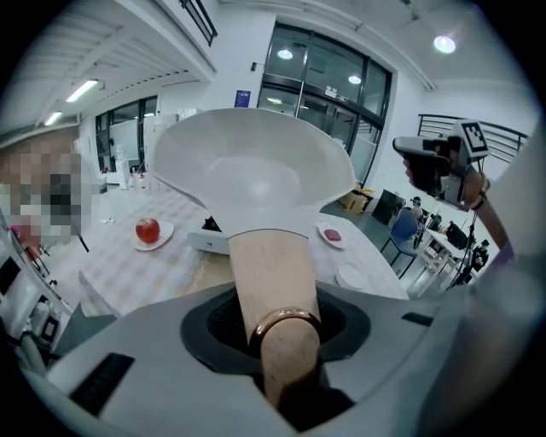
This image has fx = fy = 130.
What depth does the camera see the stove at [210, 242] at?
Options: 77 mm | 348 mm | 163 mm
348 mm
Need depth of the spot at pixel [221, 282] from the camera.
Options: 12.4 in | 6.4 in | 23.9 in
12.4 in
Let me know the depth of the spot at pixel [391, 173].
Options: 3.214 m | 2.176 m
3.214 m
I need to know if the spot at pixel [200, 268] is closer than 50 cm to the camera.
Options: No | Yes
Yes
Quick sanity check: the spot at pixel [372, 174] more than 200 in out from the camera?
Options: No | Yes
No
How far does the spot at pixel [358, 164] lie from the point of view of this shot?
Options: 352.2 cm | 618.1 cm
352.2 cm
